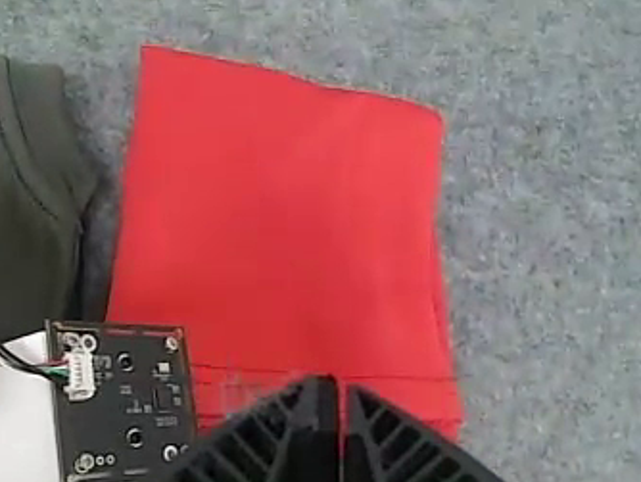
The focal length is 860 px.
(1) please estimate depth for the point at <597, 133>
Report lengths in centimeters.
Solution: roughly 49.1 centimeters
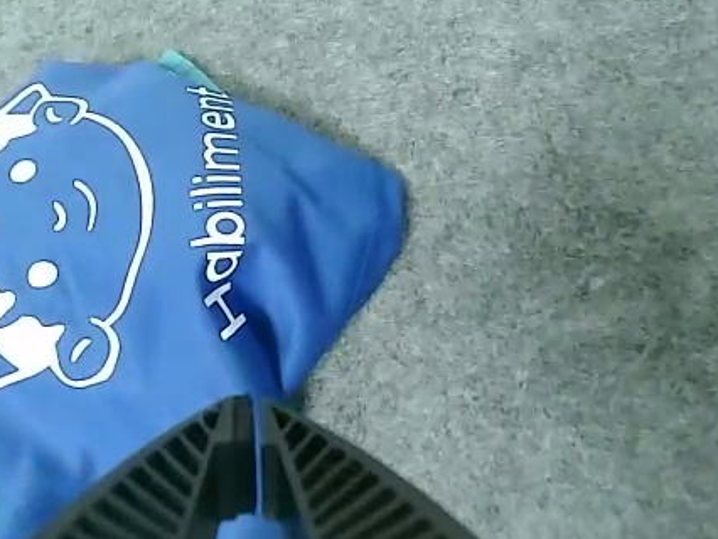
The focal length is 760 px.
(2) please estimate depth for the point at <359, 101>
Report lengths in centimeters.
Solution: roughly 35.0 centimeters
